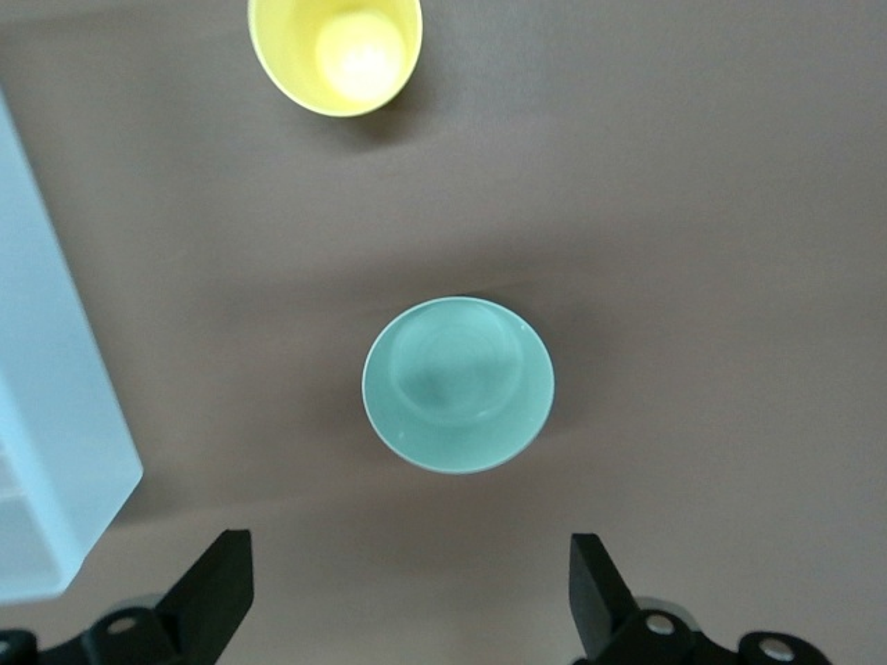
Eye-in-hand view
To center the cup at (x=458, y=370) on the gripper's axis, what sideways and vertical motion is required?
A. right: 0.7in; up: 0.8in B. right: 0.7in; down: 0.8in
A
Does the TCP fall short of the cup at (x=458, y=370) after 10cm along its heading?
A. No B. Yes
B
